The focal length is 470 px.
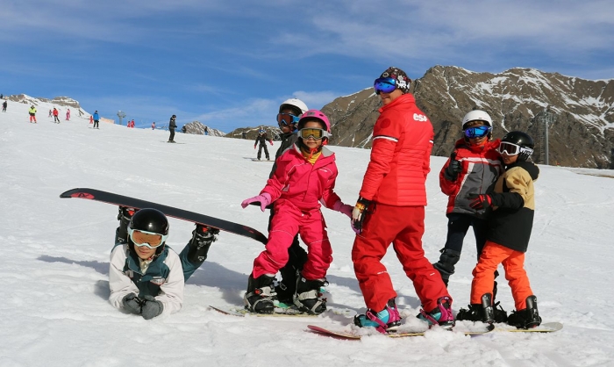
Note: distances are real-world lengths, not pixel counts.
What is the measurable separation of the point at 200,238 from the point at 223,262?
2.45 metres

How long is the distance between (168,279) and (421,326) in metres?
2.18

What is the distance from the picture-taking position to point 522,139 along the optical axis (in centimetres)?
450

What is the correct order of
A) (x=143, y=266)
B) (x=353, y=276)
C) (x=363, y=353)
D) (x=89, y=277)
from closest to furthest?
(x=363, y=353)
(x=143, y=266)
(x=89, y=277)
(x=353, y=276)

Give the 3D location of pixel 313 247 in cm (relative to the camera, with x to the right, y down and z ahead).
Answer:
(6, 62, 461)

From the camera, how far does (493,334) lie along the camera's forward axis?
4.02 meters

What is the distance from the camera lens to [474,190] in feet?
15.6

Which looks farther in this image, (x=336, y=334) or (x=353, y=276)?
(x=353, y=276)

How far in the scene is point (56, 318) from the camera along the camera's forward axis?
3.50m

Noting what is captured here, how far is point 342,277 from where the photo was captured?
667 centimetres

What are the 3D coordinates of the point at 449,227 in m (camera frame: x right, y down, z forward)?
(1.50, 0.47, 5.01)

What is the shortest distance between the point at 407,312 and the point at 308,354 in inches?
63.2

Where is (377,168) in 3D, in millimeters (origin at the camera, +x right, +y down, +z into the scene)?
(586, -127, 3938)

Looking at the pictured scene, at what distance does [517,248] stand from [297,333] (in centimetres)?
215

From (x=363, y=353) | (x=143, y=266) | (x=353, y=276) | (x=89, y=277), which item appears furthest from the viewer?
(x=353, y=276)

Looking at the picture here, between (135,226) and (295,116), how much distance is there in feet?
6.78

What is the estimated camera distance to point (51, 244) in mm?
6414

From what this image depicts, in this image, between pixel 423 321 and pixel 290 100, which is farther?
pixel 290 100

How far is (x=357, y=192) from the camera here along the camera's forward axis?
17328 mm

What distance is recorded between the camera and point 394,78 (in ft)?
13.9

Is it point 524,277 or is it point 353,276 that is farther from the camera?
point 353,276

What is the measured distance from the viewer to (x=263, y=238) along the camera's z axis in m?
4.70

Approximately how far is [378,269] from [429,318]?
0.62 meters
